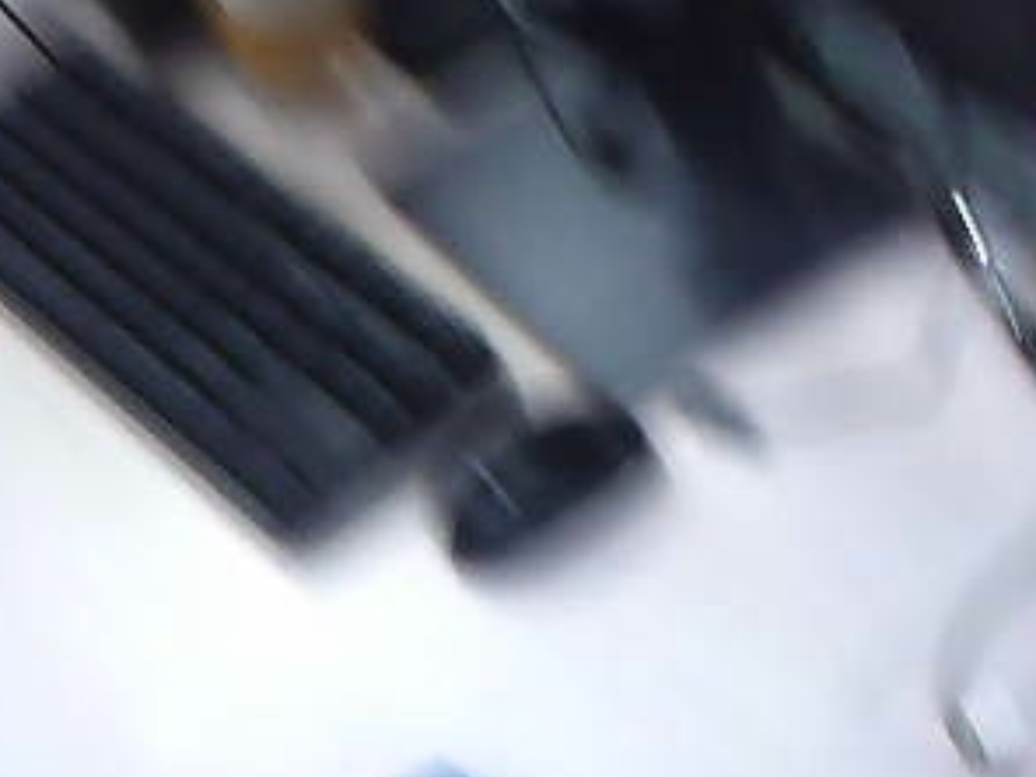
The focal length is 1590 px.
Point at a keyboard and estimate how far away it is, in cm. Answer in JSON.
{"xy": [183, 313], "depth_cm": 77.9}
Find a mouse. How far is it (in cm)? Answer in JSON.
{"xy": [544, 474], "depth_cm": 71.7}
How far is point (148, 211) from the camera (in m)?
0.822
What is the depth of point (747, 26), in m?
0.804
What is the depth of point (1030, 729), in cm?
66.4
